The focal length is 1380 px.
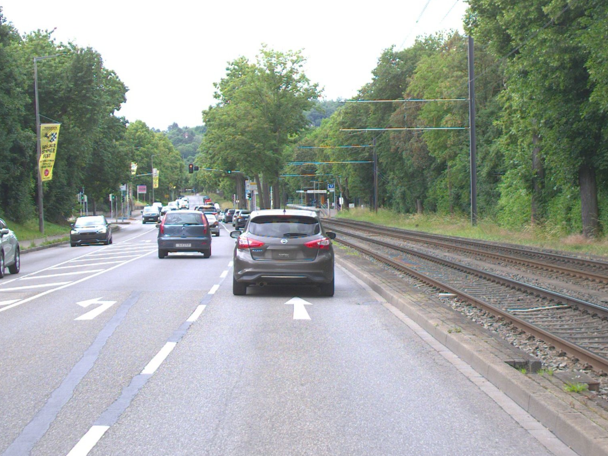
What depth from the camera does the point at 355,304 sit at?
72.0 feet

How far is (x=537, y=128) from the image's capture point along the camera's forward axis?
57.4 m

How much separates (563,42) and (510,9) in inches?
373

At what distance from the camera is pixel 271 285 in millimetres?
23048

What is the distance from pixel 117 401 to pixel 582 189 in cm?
3985

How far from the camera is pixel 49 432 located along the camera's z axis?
928cm

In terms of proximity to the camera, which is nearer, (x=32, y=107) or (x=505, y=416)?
(x=505, y=416)

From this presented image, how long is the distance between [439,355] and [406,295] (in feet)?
26.4

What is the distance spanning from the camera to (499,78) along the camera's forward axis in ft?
261

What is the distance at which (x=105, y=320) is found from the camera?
61.7 ft

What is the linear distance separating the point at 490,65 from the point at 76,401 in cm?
7058

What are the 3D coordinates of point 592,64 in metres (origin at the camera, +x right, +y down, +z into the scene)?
(10.11, -5.70, 48.25)

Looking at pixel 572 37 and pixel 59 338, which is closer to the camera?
pixel 59 338

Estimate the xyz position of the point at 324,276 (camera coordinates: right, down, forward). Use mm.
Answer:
(344, 807, 22942)

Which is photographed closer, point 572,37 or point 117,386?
point 117,386

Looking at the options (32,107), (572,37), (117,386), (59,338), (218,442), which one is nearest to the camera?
(218,442)

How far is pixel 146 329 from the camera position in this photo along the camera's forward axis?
56.7 ft

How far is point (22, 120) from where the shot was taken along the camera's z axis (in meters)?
72.4

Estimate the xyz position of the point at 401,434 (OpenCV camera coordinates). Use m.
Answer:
(0.67, 1.40, 9.38)

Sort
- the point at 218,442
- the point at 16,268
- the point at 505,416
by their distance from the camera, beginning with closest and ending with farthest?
the point at 218,442 → the point at 505,416 → the point at 16,268

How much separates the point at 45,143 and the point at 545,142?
1156 inches

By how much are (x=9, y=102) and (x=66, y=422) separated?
62871 mm

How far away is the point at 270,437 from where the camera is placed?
916 cm
